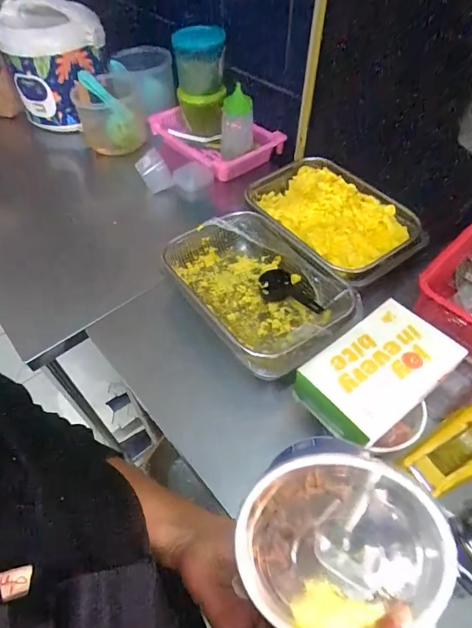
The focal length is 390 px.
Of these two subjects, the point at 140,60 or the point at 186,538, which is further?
the point at 140,60

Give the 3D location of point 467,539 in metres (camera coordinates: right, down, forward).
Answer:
(0.240, 0.235, 0.405)

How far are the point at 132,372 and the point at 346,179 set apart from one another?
0.577m

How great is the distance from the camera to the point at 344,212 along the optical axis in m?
0.749

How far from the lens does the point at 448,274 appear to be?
661 millimetres

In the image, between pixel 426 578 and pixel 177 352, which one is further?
pixel 177 352

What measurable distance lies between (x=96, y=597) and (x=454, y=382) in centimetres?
58.6

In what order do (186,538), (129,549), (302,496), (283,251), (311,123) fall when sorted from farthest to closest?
(311,123) → (283,251) → (186,538) → (302,496) → (129,549)

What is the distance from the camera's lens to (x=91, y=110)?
1.017 meters

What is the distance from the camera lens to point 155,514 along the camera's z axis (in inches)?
13.34

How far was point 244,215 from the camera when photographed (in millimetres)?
730

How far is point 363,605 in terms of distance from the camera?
23.4cm

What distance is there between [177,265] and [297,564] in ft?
1.730

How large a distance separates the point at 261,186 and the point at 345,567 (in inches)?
27.75

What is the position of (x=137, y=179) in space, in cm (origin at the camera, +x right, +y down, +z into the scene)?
(-29.1, -39.2, 113.6)

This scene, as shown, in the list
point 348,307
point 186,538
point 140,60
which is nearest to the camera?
point 186,538

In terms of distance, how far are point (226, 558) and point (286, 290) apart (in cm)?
43.5

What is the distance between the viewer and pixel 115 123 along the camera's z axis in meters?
1.044

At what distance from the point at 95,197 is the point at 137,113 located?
15.28 inches

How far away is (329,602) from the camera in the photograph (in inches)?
9.42

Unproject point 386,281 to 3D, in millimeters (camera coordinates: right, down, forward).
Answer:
(277, -59, 738)

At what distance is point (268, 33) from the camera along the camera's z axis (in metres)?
0.950

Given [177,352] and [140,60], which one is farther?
[140,60]
